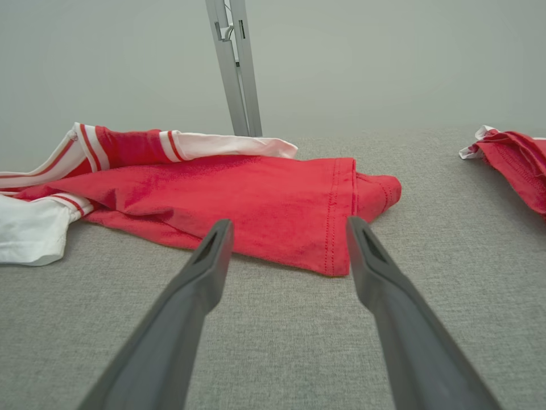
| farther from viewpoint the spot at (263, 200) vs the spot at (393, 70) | the spot at (393, 70) |
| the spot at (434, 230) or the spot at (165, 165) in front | the spot at (434, 230) |
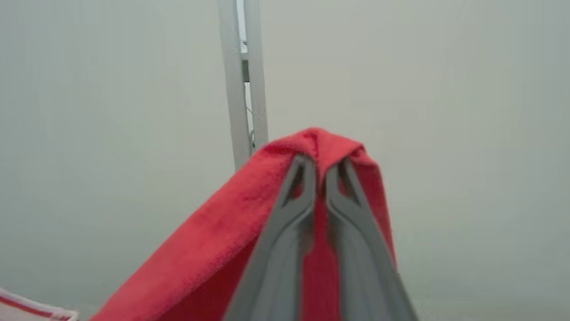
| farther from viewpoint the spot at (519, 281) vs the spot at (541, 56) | the spot at (519, 281) |
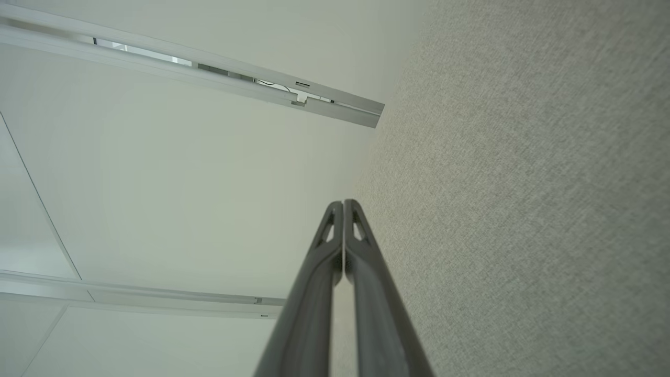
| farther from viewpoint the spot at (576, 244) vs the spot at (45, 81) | the spot at (45, 81) |
